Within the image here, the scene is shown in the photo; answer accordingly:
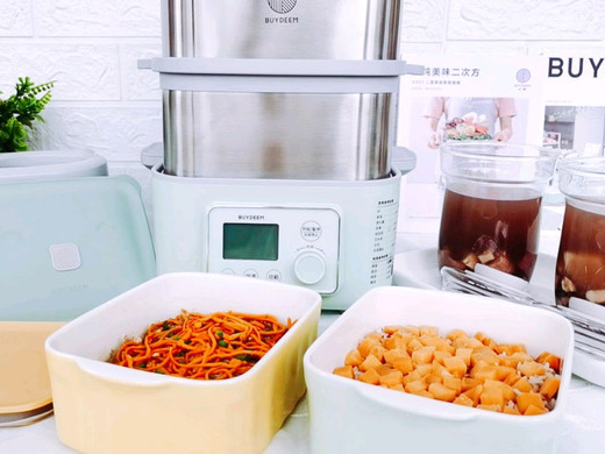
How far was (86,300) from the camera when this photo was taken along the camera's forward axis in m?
0.68

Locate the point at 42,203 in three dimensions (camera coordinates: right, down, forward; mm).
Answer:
(-297, -27, 708)

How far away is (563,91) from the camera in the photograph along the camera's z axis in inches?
38.4

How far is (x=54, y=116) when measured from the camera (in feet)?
3.20

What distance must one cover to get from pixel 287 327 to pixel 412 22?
1.94 ft

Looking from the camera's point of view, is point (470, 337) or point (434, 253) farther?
point (434, 253)

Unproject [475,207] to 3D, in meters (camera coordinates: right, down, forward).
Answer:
(0.19, -0.02, 0.70)

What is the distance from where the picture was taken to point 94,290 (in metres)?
0.69

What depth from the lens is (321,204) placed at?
0.64 m

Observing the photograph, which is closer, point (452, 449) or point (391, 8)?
point (452, 449)

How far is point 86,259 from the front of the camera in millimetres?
706

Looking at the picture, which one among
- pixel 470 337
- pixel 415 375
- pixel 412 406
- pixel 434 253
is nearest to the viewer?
pixel 412 406

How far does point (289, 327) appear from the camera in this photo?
0.55 meters

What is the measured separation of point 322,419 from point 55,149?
750mm

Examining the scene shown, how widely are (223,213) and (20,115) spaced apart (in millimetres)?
449

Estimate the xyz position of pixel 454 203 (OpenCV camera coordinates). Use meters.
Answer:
(0.17, -0.03, 0.73)

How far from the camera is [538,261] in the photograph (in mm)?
818

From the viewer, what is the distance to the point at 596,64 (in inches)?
38.0

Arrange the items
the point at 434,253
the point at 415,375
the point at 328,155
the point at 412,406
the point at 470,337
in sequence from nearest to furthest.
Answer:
the point at 412,406, the point at 415,375, the point at 470,337, the point at 328,155, the point at 434,253

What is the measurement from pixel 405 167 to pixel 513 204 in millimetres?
124

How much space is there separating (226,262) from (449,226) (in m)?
0.26

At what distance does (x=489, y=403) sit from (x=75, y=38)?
81cm
